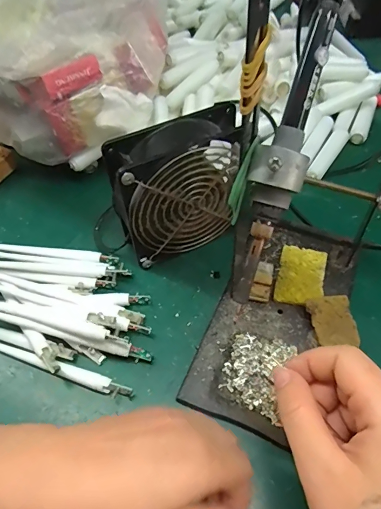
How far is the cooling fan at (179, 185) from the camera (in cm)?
33.1
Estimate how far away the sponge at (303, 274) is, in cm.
33.1
